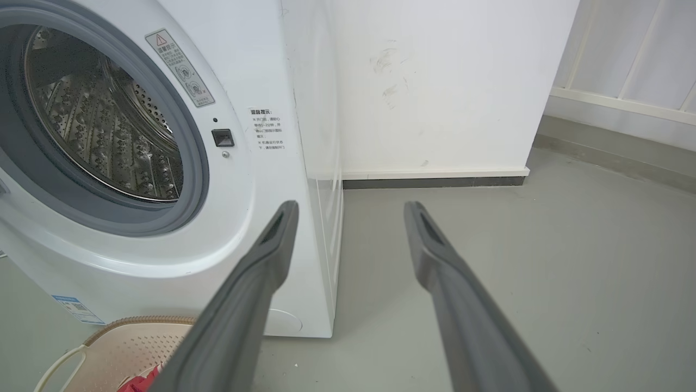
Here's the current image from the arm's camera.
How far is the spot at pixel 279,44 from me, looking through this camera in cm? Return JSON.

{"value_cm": 24.8}

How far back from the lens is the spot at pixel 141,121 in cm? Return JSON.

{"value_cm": 72.1}

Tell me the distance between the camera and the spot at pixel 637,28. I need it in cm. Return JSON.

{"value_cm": 96.4}

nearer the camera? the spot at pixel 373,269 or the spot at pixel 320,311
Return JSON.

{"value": "spot at pixel 320,311"}

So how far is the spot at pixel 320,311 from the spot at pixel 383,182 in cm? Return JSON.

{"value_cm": 62.0}

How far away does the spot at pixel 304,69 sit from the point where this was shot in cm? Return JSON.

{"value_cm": 32.9}

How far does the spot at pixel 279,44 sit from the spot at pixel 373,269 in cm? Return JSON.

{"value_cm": 61.9}

